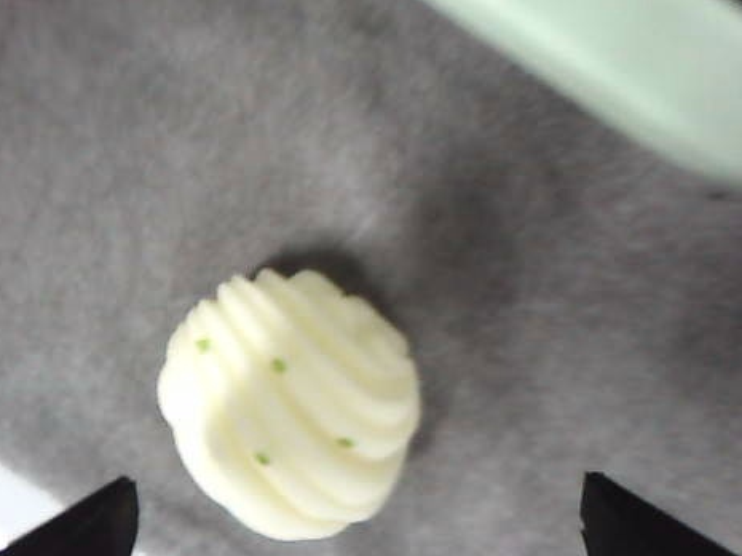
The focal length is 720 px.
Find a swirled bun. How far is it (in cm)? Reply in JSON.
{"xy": [292, 406], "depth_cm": 13.4}
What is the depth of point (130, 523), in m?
0.120
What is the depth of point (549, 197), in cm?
15.0
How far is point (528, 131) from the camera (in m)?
0.148
